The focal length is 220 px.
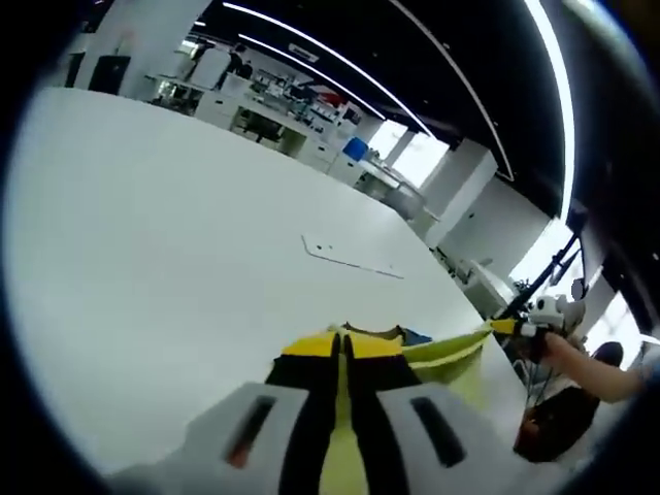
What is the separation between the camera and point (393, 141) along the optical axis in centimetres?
640.0

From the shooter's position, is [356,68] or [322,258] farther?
[356,68]

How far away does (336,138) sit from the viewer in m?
2.293

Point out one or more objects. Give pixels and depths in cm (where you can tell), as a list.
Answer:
- white worktop (186, 258): 21.9 cm
- template (351, 260): 46.3 cm
- garment (455, 356)

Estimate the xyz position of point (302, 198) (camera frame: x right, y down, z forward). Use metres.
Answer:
(-0.099, -0.117, 0.580)

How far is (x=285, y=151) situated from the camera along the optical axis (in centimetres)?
253.7

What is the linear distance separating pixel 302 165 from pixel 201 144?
0.455m

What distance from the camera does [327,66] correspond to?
483.5 cm

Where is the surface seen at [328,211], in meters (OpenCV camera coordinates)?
(-0.029, -0.082, 0.607)

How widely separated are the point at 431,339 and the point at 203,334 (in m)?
0.390

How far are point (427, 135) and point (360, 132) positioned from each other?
7.255 ft

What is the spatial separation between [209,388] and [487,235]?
559.8 centimetres

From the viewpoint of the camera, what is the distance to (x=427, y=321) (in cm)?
44.2

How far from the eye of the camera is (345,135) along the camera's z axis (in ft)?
7.564

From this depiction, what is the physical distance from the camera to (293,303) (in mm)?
275

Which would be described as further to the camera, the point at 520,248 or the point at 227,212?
the point at 520,248

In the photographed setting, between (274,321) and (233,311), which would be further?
(274,321)

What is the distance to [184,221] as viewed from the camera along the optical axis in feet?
0.848
